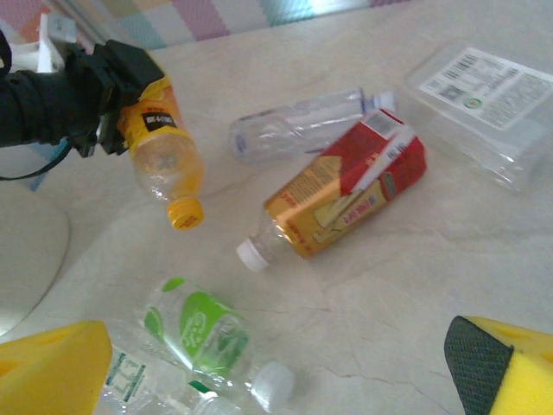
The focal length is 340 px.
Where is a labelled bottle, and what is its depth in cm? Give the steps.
Location: (202, 332)
Edges: (195, 373), (244, 323)
Apparent size = √((244 − 195)² + (373 − 323)²) = 70 px
True size ≈ 5.3 cm
Depth = focal length × true size ÷ apparent size = 340 × 5.3 ÷ 70 = 25.7 cm
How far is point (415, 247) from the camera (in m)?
0.288
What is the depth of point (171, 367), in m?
0.279
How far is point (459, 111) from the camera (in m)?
0.275
